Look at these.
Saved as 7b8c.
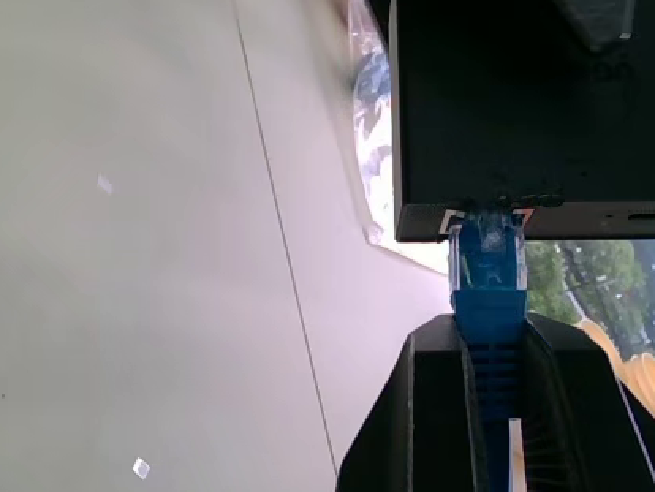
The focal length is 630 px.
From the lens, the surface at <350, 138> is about forty-eight centimetres away.
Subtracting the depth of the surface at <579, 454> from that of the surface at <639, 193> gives four centimetres.
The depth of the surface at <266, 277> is thirty-one centimetres.
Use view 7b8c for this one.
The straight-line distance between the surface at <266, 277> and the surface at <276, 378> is six centimetres.
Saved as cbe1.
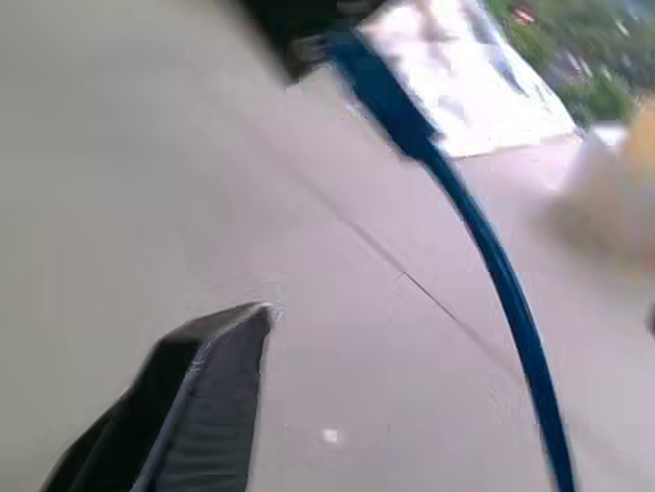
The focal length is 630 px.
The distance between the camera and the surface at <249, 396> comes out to nine centimetres.
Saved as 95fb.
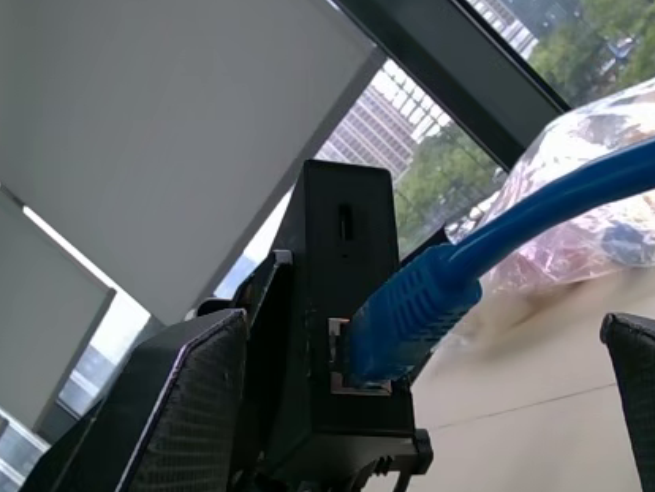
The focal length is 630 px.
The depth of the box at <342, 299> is thirteen centimetres.
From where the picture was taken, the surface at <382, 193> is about fifteen centimetres away.
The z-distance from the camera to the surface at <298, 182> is sixteen centimetres.
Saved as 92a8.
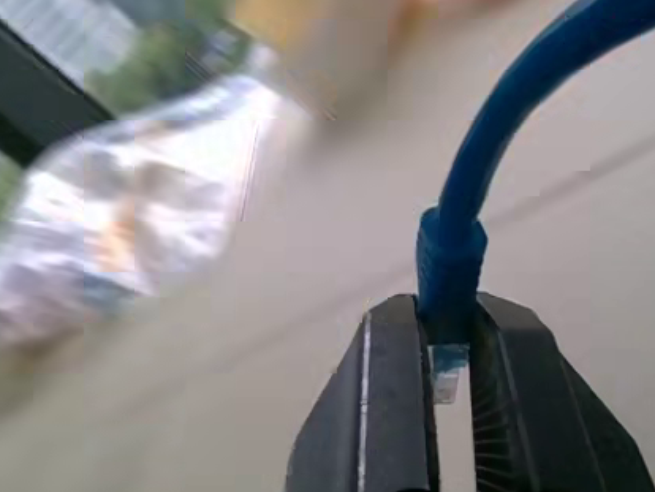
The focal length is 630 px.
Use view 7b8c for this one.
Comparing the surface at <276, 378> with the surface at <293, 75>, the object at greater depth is the surface at <293, 75>.
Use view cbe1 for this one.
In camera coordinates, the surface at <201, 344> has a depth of eight centimetres.
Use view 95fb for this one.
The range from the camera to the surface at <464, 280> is nine centimetres.
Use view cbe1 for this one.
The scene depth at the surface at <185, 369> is seven centimetres.
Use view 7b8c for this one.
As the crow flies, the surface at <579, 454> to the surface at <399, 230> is five centimetres.
